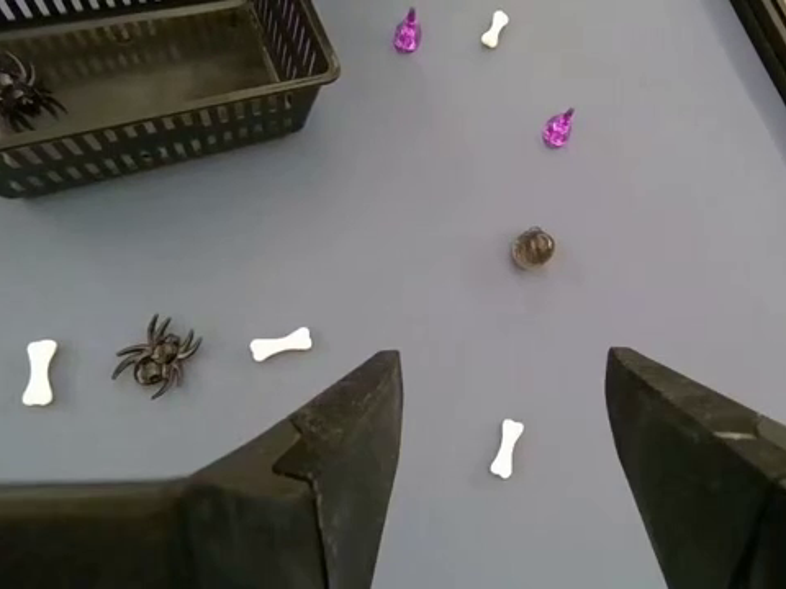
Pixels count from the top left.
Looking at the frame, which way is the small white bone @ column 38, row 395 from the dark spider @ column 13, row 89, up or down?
Down.
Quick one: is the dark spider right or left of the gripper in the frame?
Left.
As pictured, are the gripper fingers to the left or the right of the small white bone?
Right.
